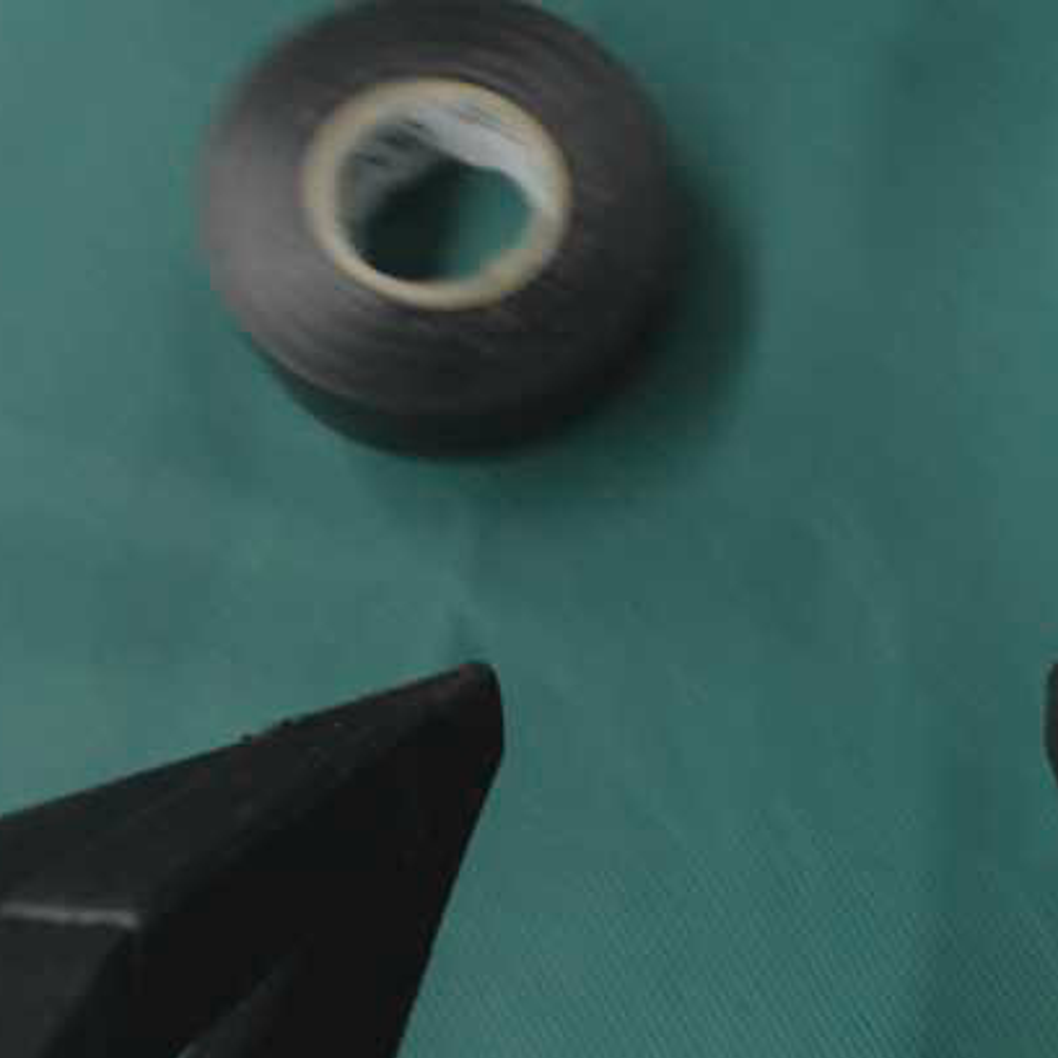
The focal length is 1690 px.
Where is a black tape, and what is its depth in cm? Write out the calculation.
Location: (408, 377)
Endpoints: (206, 226), (672, 226)
Apparent size = 672 - 206 = 466 px
True size ≈ 6.7 cm
Distance from the camera = focal length × true size / apparent size = 1690 × 6.7 / 466 = 24.3 cm
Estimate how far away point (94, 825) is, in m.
0.104
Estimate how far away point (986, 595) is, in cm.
25.3
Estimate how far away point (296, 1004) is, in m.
0.126
